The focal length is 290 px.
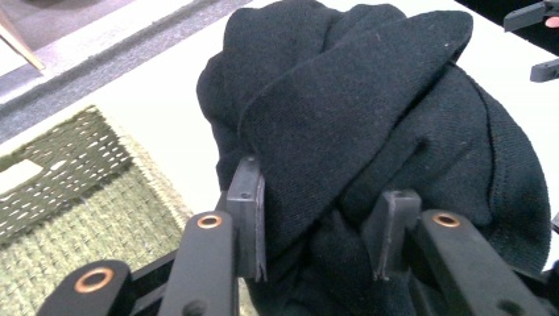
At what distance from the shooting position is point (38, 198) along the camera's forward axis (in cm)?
32.5

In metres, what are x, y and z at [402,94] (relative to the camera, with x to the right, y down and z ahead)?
(0.032, -0.017, 0.074)

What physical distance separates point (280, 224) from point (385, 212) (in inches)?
1.13

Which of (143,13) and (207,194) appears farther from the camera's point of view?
(143,13)

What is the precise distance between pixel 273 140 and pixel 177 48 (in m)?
0.479

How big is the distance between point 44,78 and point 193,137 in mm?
1310

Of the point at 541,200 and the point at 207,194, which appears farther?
the point at 207,194

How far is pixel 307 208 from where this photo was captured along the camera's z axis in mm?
79

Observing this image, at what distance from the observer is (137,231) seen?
0.345 metres

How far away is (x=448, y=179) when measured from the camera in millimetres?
77

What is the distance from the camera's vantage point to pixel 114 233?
13.55 inches

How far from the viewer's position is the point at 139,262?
329 mm

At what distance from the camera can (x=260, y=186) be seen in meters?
0.080

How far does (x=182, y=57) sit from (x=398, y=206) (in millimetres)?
487

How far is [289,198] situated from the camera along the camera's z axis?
0.081 meters

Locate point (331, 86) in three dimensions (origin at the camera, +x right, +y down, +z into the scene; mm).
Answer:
(14, -19, 77)

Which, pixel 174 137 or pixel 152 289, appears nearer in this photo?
pixel 152 289
